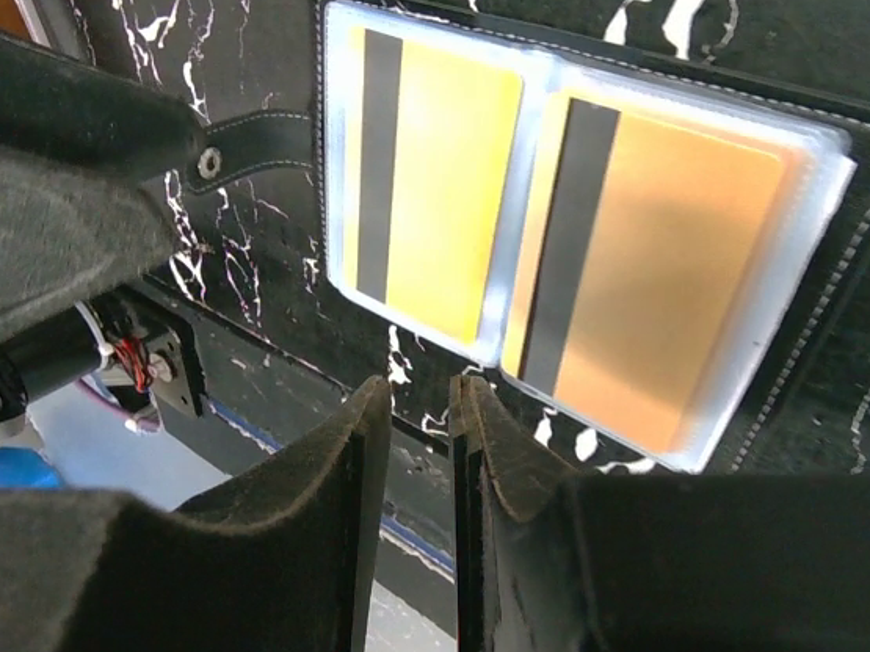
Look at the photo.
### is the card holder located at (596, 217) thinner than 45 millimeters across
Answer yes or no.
no

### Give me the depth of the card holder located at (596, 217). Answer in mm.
149 millimeters

